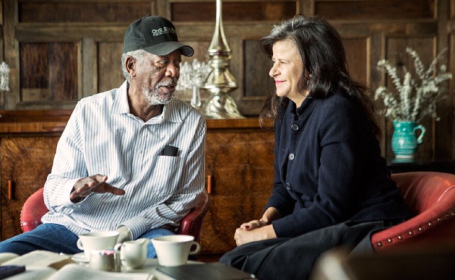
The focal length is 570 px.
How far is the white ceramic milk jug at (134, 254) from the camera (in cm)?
143.6
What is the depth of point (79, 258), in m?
1.532
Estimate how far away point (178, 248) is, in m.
1.454
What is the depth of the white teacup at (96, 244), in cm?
150.2
